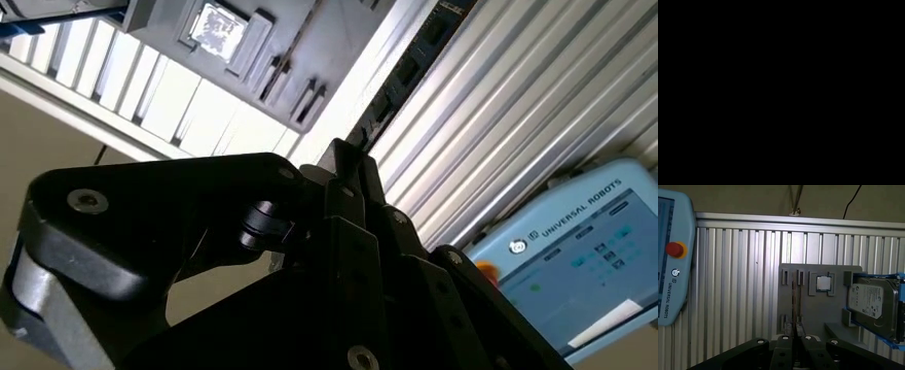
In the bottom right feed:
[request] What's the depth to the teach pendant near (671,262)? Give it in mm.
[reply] 326
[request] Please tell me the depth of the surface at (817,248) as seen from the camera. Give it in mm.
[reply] 374
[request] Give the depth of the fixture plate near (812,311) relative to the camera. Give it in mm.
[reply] 375
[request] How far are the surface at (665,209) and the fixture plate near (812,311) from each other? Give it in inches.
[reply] 15.8
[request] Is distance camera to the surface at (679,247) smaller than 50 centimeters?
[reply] yes
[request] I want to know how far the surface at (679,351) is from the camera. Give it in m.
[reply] 0.374
